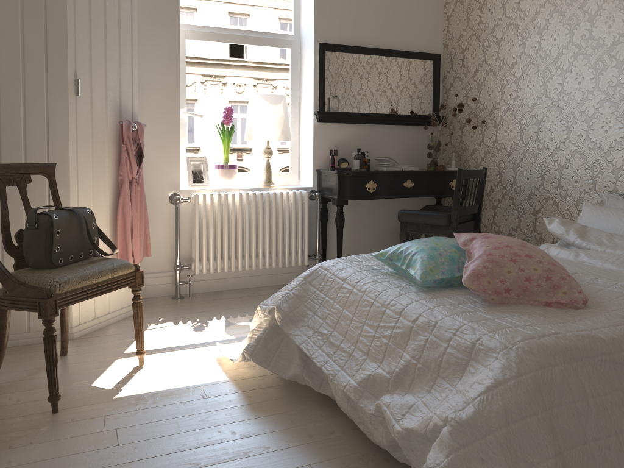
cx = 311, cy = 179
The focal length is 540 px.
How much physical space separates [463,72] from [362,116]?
0.85 metres

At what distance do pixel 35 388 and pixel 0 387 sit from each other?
15cm

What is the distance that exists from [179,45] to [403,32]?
1725 millimetres

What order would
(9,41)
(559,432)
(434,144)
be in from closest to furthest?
(559,432), (9,41), (434,144)

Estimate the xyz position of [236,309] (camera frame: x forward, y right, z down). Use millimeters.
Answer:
(3240, -453, 780)

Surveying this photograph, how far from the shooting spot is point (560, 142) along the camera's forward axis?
10.7 ft

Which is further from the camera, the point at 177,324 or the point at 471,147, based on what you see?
the point at 471,147

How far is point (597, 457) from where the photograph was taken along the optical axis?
3.75ft

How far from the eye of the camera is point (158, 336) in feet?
9.06

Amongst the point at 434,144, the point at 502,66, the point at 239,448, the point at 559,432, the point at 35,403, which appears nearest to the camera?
the point at 559,432

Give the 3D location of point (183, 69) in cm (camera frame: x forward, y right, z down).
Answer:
(374, -90, -77)

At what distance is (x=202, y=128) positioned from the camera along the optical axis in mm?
3828

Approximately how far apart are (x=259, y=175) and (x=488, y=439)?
307 cm

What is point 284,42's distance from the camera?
4.03 metres

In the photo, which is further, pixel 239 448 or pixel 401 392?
pixel 239 448

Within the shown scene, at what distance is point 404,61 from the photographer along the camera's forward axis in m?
4.16

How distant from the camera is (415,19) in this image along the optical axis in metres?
4.19

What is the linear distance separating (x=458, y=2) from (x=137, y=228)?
2879 mm

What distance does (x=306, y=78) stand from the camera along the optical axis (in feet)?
13.1

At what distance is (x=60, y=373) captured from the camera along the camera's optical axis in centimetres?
229

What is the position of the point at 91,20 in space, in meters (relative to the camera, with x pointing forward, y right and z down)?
(2.78, -1.14, -0.83)

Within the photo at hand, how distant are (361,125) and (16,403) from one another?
2.80 m
